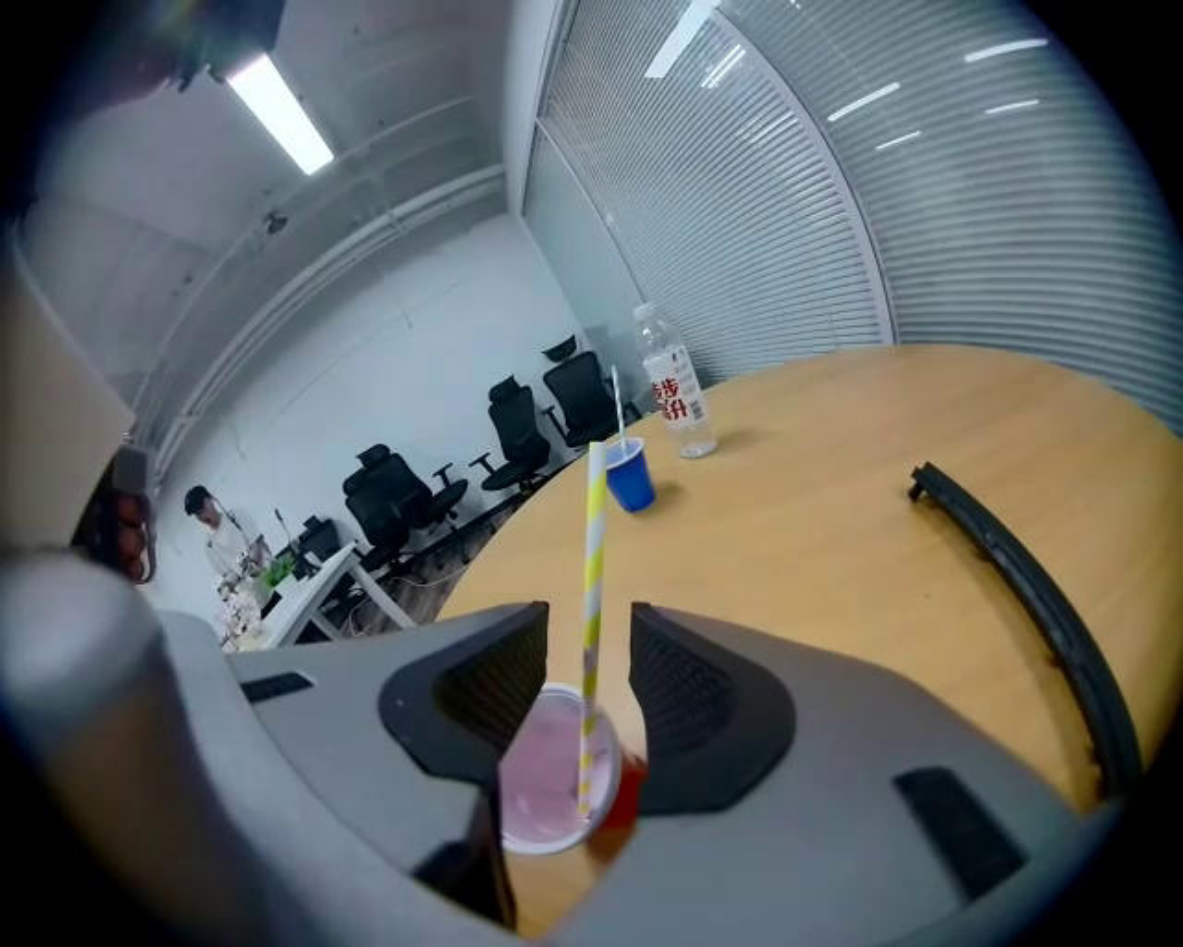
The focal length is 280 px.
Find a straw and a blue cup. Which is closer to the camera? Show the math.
Straw: pixel (597, 548), depth ≈ 9.9 cm
Blue cup: pixel (631, 485), depth ≈ 34.1 cm
Comparison: 9.9 < 34.1
Closer: straw
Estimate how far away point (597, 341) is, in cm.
225.5
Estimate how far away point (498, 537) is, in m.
0.490
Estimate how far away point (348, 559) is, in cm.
104.0
